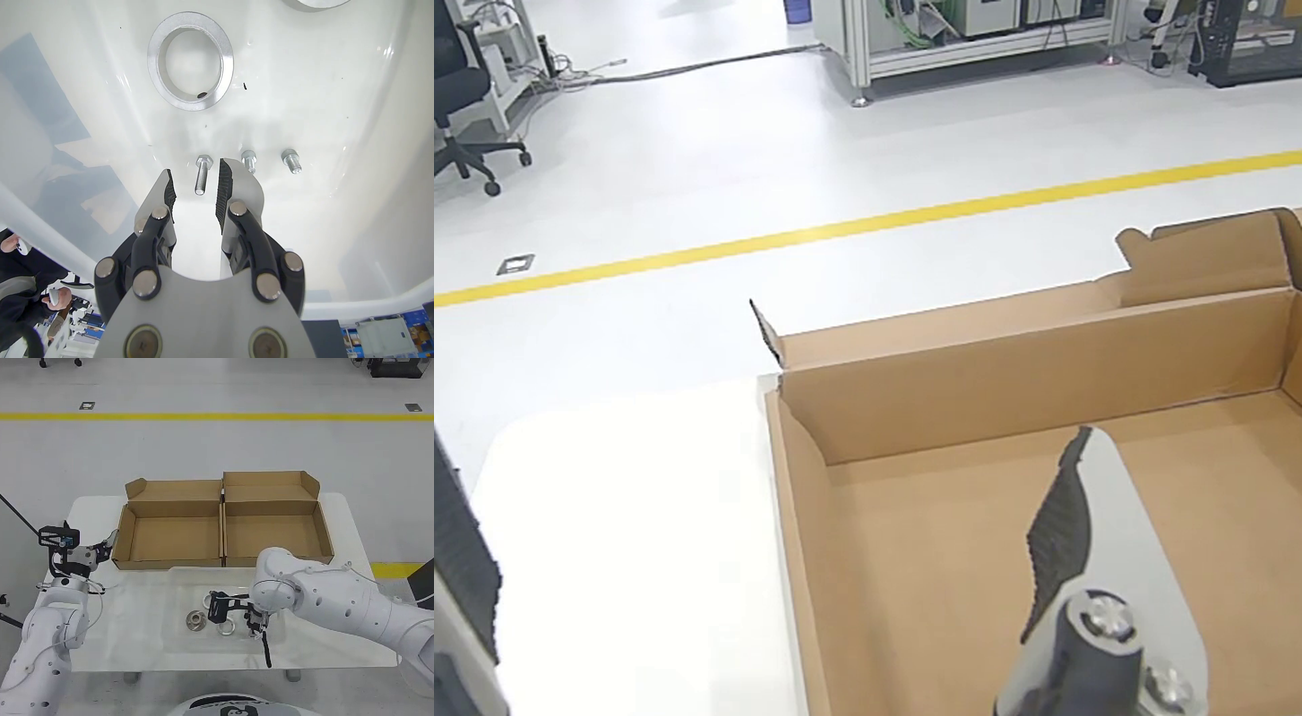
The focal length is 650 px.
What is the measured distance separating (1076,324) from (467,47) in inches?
125.41

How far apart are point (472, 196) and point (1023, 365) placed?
9.813 feet

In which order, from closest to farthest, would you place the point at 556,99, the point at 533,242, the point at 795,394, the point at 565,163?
the point at 795,394 → the point at 533,242 → the point at 565,163 → the point at 556,99

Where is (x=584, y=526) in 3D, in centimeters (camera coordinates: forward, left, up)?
(37.9, 17.8, -10.7)

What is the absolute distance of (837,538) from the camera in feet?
1.103

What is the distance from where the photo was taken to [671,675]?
1.007 ft

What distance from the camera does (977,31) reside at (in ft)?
9.708

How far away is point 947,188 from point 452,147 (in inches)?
86.21

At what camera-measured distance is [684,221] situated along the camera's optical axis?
2283 mm

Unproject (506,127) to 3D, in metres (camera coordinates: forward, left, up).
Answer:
(2.918, 1.745, 1.150)

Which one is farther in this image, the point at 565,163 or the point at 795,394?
the point at 565,163

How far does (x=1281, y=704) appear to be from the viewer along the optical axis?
285mm

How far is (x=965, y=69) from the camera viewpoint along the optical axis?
10.598 feet

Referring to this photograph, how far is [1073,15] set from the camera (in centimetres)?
319.5

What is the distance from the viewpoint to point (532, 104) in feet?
11.464

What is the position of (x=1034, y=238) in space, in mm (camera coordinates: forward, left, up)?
(2052, -483, 352)

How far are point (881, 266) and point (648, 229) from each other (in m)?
0.893

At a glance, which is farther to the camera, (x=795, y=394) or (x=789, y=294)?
(x=789, y=294)

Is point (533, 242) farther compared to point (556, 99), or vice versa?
point (556, 99)

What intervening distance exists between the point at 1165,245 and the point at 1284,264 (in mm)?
131

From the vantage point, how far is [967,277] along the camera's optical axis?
1917mm

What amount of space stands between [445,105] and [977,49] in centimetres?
231.6

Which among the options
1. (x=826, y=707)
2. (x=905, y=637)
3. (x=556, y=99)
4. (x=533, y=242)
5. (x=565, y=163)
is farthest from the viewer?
(x=556, y=99)
